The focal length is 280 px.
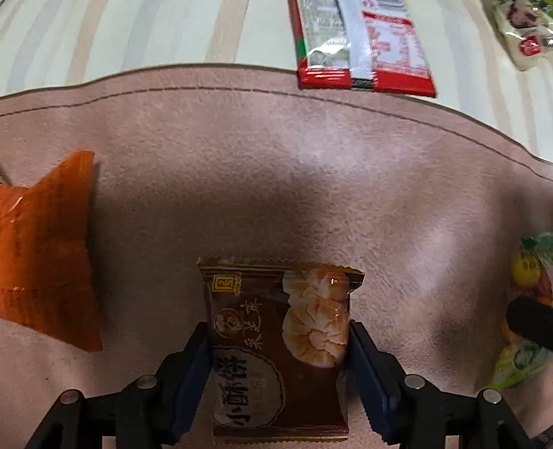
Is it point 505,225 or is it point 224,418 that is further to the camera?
point 505,225

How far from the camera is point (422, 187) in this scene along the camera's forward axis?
0.130 m

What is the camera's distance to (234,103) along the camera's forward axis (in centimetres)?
13.1

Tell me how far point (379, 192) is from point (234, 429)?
12.5cm

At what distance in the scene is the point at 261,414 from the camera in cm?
9.0

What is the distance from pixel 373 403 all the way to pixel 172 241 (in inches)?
4.31

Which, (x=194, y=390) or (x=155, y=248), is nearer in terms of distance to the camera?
(x=194, y=390)

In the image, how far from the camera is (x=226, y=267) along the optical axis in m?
0.096

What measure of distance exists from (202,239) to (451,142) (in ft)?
0.469

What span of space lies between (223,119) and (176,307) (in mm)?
95

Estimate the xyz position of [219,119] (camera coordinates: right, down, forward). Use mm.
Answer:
(-28, -52, 131)

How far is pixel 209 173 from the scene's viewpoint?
130mm

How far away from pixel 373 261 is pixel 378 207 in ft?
0.085

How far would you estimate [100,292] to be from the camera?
0.417ft

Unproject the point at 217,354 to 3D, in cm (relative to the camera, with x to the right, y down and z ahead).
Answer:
(-2.2, 4.8, 9.4)

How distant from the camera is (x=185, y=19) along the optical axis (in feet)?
0.416

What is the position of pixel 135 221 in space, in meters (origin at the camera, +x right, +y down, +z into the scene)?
(-0.070, -0.003, 0.128)

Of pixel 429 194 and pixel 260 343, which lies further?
pixel 429 194

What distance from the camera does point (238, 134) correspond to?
131 millimetres

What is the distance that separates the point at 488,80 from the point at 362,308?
0.549 feet

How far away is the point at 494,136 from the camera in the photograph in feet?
0.421
